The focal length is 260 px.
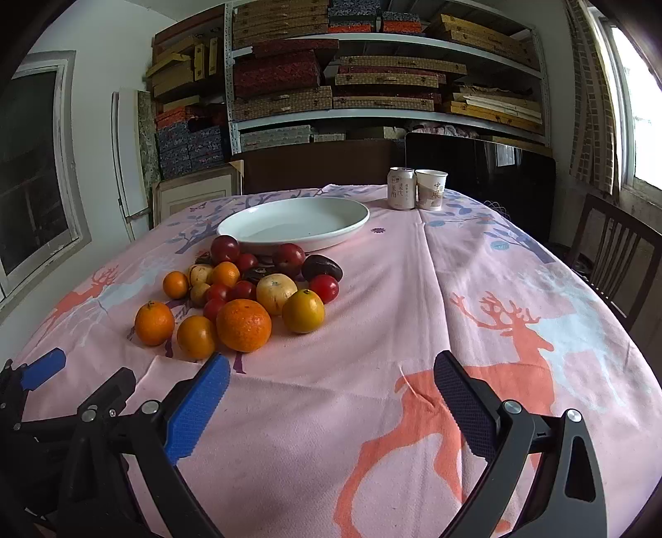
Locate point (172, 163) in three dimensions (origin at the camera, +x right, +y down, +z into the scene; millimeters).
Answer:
(-1050, -777, 1297)

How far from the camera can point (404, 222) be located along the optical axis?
0.46 metres

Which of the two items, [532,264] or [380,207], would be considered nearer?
[532,264]

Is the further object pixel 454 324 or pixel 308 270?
pixel 308 270

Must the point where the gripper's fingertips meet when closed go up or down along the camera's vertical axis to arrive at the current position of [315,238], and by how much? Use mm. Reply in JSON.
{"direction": "up", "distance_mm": 91}

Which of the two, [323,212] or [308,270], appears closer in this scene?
[308,270]

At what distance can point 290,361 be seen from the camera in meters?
0.20

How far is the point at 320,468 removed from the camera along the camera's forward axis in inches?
4.52

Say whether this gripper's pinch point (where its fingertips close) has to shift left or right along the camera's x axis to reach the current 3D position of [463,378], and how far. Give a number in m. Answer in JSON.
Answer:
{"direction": "right", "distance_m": 0.049}

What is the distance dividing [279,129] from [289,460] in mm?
1434

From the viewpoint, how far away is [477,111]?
95.2 cm

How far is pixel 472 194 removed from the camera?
1.11m

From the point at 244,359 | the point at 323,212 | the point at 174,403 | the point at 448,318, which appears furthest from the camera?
the point at 323,212

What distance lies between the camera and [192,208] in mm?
694

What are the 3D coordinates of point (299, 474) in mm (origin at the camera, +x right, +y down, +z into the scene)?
(-18, 107, 111)

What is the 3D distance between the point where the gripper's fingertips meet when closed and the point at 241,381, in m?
0.09

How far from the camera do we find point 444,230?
16.05 inches

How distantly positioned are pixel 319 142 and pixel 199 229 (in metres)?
0.93

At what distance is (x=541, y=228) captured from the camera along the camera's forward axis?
3.643 ft

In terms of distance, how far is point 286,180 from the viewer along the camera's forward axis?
126.0 cm

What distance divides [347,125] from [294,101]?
12.87 inches

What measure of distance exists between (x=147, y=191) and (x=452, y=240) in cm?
172.4

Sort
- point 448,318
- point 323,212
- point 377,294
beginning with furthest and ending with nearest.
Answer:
point 323,212 → point 377,294 → point 448,318

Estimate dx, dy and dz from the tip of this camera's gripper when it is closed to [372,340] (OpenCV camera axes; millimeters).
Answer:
(32, 12, 78)

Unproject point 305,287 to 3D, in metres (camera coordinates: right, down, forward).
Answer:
(-0.031, 0.006, 0.287)

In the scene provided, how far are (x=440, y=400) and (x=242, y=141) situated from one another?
1.49 meters

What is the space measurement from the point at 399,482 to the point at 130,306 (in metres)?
0.36
